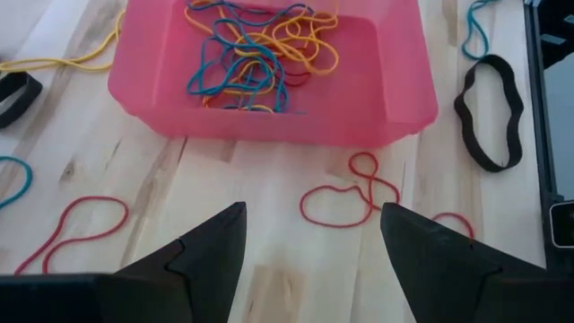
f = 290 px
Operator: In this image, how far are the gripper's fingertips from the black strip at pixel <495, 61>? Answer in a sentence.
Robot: I'd put it at 36.6 centimeters.
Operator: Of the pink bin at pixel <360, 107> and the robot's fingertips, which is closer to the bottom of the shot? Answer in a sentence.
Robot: The robot's fingertips are closer to the bottom edge than the pink bin at pixel <360, 107>.
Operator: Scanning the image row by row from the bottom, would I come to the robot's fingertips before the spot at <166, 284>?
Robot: No.
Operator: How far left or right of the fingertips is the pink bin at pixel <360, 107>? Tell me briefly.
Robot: Roughly 6.3 centimeters to the right.
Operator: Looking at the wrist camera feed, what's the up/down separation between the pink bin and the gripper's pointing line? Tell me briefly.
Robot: 0.8 centimeters up in the wrist view.
